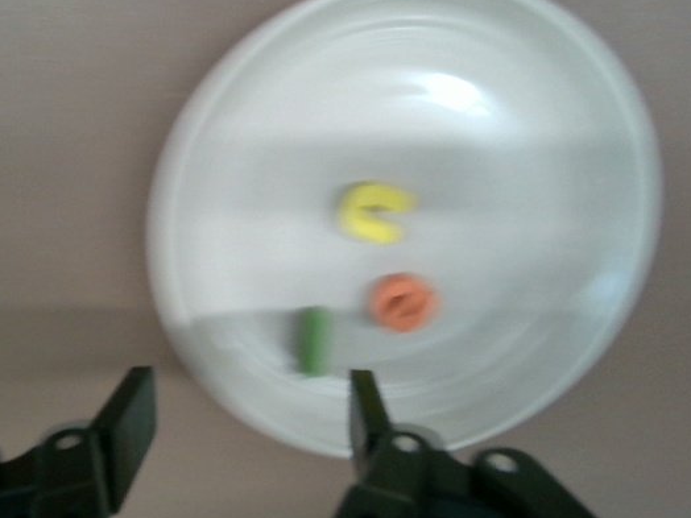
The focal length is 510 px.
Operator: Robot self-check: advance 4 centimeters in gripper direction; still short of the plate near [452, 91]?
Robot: Yes
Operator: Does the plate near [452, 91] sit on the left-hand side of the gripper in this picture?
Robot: No
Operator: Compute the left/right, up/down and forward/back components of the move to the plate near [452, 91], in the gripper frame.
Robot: 7.8 centimeters to the right, 10.2 centimeters up and 5.3 centimeters forward
